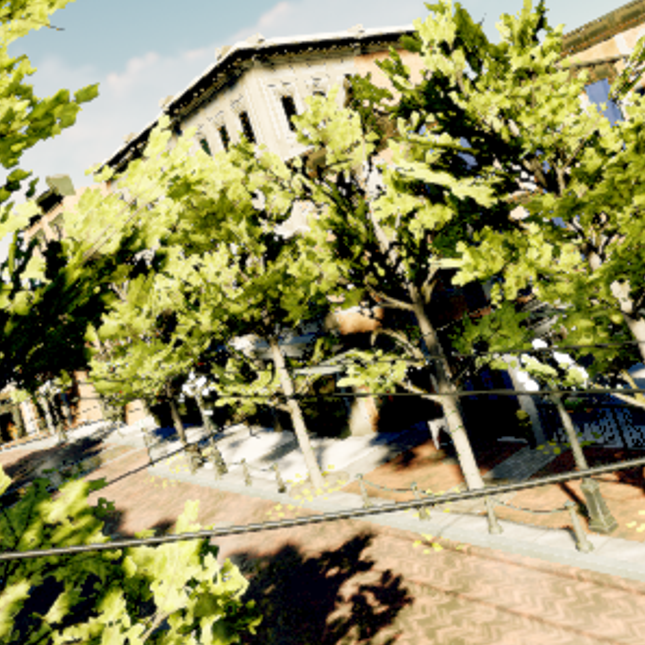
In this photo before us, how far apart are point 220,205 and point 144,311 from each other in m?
8.78

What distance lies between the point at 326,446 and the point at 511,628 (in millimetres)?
12955

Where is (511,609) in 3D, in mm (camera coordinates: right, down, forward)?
(3075, 4665, 13305)

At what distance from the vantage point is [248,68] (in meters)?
23.6

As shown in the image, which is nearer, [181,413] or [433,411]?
[433,411]

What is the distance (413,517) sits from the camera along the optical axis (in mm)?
17617

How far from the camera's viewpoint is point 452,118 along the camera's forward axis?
1312 centimetres

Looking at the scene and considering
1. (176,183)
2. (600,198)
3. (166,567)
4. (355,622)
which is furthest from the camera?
(355,622)

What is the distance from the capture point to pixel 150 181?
5181 mm

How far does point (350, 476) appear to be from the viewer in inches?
852

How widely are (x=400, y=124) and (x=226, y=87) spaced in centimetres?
1095

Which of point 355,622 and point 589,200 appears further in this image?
point 355,622

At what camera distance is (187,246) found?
20676mm

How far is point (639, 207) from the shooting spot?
11220 mm

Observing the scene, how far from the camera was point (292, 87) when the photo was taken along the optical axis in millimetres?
24716

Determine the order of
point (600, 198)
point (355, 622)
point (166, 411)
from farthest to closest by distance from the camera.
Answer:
point (166, 411) → point (355, 622) → point (600, 198)

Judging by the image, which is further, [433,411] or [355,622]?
[433,411]

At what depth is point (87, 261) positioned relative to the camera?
5.14 metres

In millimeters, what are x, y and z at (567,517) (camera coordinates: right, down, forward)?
(4798, 3718, 15597)

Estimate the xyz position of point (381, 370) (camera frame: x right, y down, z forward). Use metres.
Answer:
(1.24, 0.95, 16.58)

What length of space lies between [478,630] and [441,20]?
10.0 meters

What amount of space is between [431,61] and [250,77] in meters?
14.2

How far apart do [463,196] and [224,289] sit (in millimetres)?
9447
